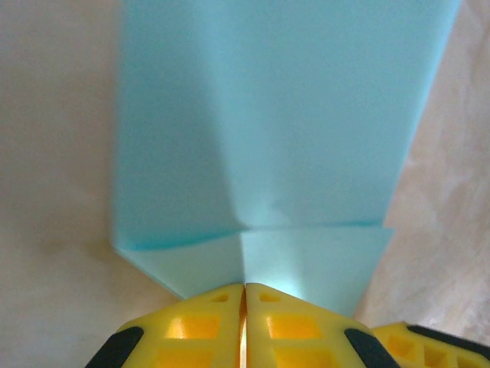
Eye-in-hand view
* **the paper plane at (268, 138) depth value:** 79mm.
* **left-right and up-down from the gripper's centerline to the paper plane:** 7mm right, 49mm up.
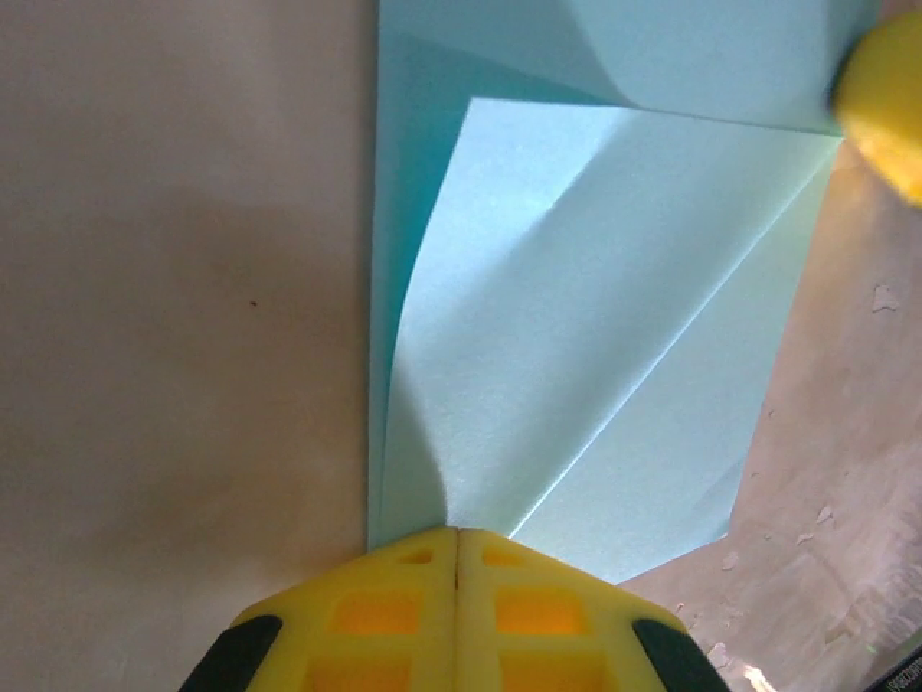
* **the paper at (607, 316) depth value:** 92mm.
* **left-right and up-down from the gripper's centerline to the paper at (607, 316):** 24mm right, 36mm up.
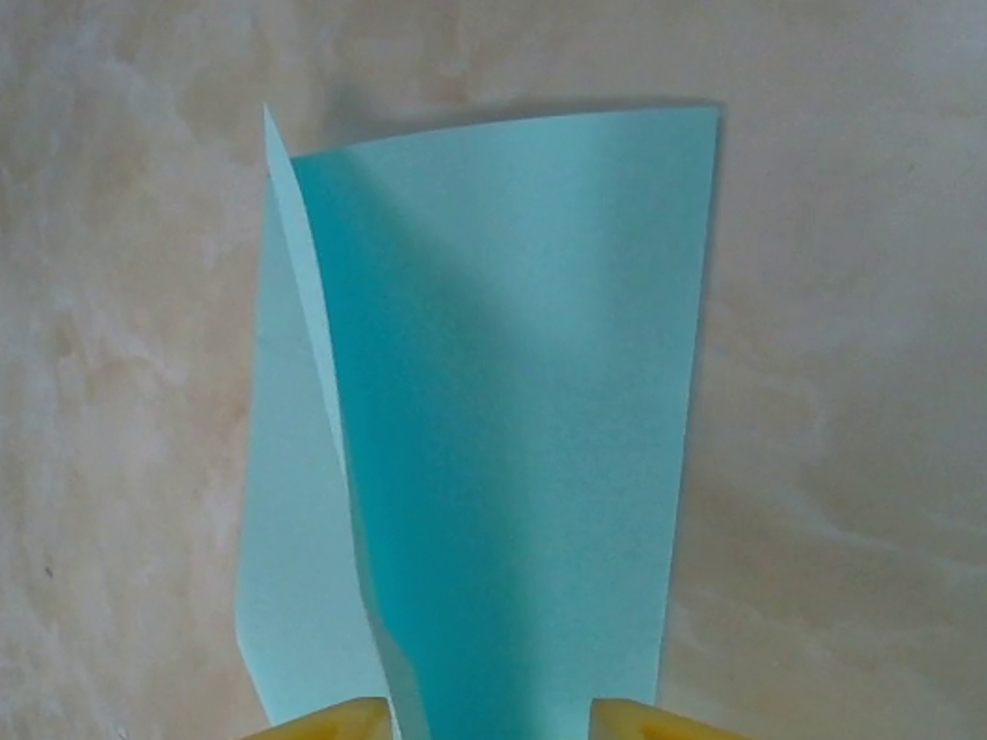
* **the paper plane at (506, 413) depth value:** 118mm.
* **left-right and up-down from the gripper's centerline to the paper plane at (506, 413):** 3mm right, 27mm up.
